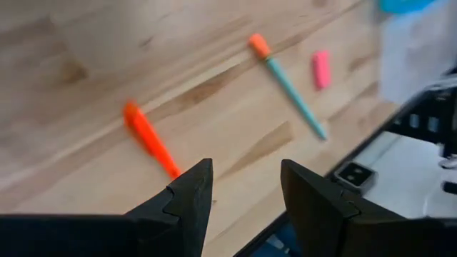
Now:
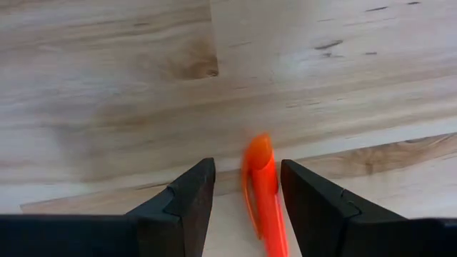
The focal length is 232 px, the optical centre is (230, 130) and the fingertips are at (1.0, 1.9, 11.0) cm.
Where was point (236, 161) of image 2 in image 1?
[120, 120]
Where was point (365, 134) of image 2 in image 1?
[186, 83]
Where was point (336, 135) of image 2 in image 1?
[170, 88]
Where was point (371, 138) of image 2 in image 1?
[190, 84]
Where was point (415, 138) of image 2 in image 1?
[212, 77]
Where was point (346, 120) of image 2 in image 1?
[172, 78]
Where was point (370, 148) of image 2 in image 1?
[191, 90]
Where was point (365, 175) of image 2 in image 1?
[196, 104]
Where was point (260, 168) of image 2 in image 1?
[136, 121]
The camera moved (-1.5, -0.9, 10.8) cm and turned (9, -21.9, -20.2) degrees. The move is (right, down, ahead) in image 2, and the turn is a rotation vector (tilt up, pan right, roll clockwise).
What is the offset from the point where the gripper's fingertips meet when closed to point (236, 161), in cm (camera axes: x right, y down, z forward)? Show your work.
Match in image 1: (120, 120)
Lens distortion: small
Without the rotation = (120, 120) rotated by (-9, 21.9, 20.2) degrees = (218, 136)
Disparity in y = 136 − 161 = -25 px
Pixels from centre = 136 − 130 = 6 px
Depth = (focal length × move down − pixels from centre × move ahead) ÷ disparity = (232 × (-0.9) − 6 × 10.8) ÷ (-25) = (-208.8 − 64.8) ÷ (-25) = -273.6 ÷ (-25) = 10.9 cm
Right of the camera = (x − centre x) × depth ÷ focal length = (236 − 230) × 10.9 ÷ 232 = 0.3 cm
Down from the camera = (y − centre y) × depth ÷ focal length = (161 − 130) × 10.9 ÷ 232 = 1.5 cm
Offset = (right, down, depth) − fingertips = (0.3, 1.5, 10.9) − (1.0, 1.9, 11.0) = (-0.7, -0.4, -0.1) cm
Is that point where the fingertips would close? yes
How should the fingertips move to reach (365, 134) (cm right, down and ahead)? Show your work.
Match in image 1: (186, 83)
Lens distortion: small
Without the rotation = (186, 83) rotated by (-9, 21.9, 20.2) degrees = (287, 123)
Disparity in x = 287 − 365 = -78 px
Pixels from centre = 287 − 230 = 57 px
Depth = (focal length × move right − pixels from centre × move ahead) ÷ disparity = (232 × (-1.5) − 57 × 10.8) ÷ (-78) = (-348 − 615.6) ÷ (-78) = -963.6 ÷ (-78) = 12.4 cm
Right of the camera = (x − centre x) × depth ÷ focal length = (365 − 230) × 12.4 ÷ 232 = 7.2 cm
Down from the camera = (y − centre y) × depth ÷ focal length = (134 − 130) × 12.4 ÷ 232 = 0.2 cm
Offset = (right, down, depth) − fingertips = (7.2, 0.2, 12.4) − (1.0, 1.9, 11.0) = (6.2, -1.7, 1.4) cm
Is that point where the fingertips would close? no
